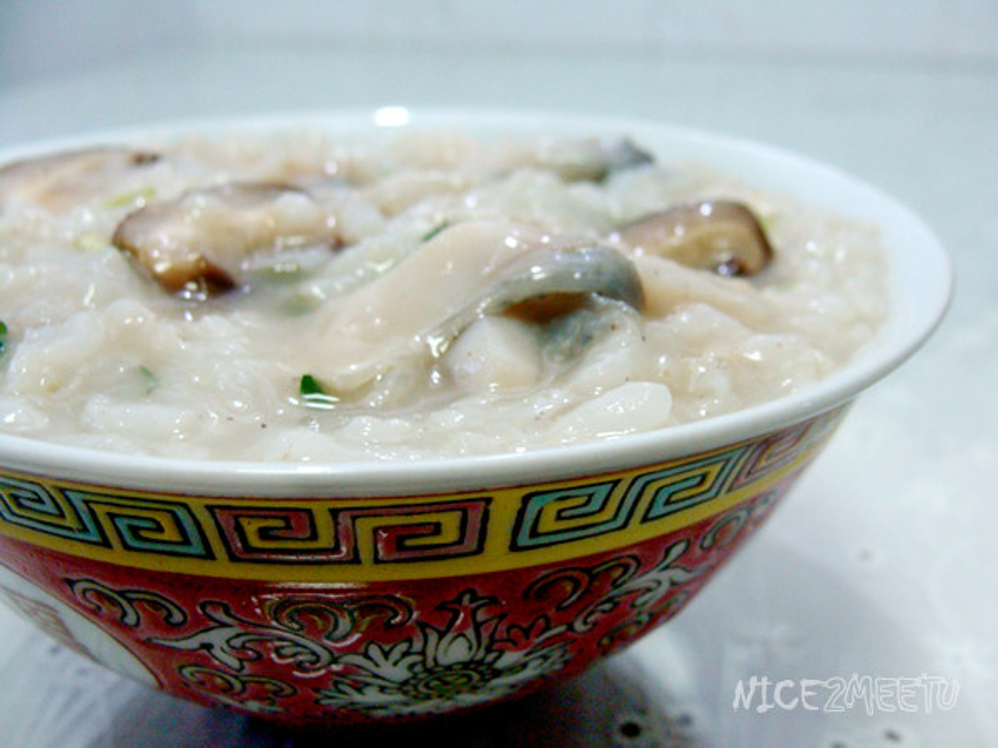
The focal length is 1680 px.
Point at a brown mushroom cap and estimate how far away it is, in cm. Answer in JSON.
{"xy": [220, 233], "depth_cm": 22.8}
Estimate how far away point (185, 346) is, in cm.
19.5
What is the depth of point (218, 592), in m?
0.175
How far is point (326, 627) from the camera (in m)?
0.178
